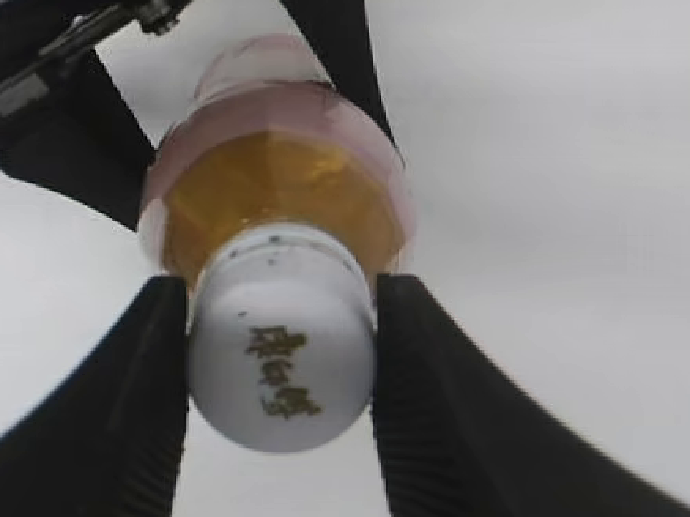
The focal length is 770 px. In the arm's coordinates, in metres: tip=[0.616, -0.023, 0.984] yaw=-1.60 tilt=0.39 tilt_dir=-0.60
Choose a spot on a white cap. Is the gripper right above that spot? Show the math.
White cap: pixel (281, 357)
Spot straight below the gripper: (284, 332)
Error right in the picture ~ -0.003 m
Error up in the picture ~ 0.001 m
Picture right, in the arm's axes = (cos(yaw), sin(yaw)) = (cos(-1.60), sin(-1.60)) = (-0.029, -1.000)
Picture up, in the arm's axes = (-sin(yaw), cos(yaw)) = (1.000, -0.029)
Move = error right * picture right + error up * picture up = -0.003 * (-0.029, -1.000) + 0.001 * (1.000, -0.029) = (0.001, 0.003) m
New position = tip + move = (0.616, -0.023) + (0.001, 0.003) = (0.617, -0.020) m
Length of the move = sqrt(0.001**2 + 0.003**2) = 0.003 m
Lined up (within 0.02 m)? 0.003 < 0.02, so yes
